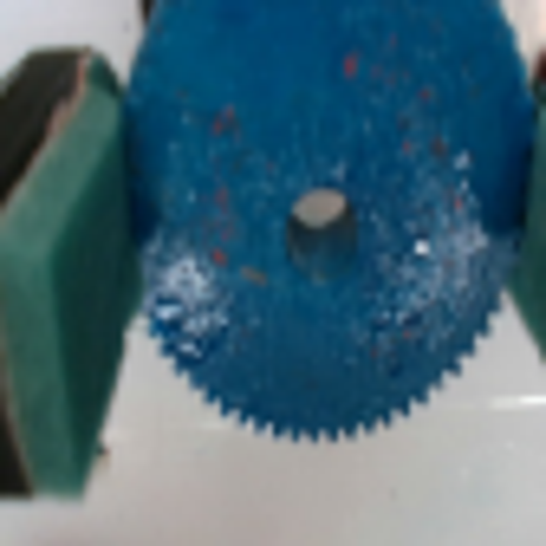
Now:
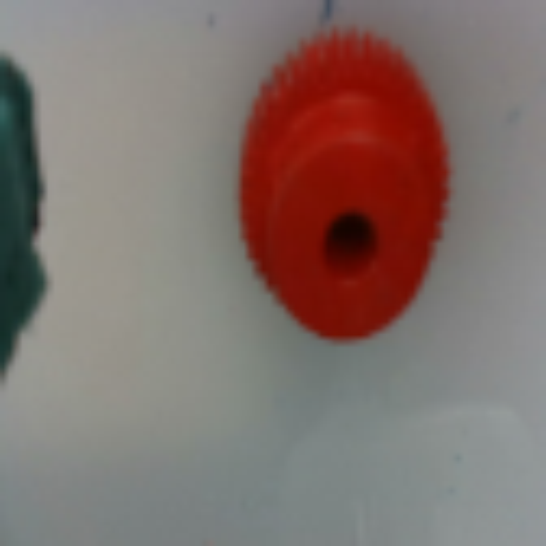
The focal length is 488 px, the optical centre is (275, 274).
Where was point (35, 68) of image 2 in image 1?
out of view
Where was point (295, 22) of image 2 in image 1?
out of view
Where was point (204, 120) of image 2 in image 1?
out of view
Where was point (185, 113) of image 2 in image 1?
out of view
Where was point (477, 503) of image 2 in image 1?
out of view
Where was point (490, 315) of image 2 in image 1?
out of view
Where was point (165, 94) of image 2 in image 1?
out of view
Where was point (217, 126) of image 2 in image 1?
out of view
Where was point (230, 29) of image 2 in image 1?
out of view
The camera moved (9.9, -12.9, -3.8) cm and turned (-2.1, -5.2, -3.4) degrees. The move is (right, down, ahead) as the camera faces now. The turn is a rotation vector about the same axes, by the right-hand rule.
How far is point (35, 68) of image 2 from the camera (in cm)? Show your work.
In image 1: out of view, so can't triangulate
Depth ≈ 30.3 cm
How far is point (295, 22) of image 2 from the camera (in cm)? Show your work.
In image 1: out of view, so can't triangulate
Depth ≈ 27.7 cm
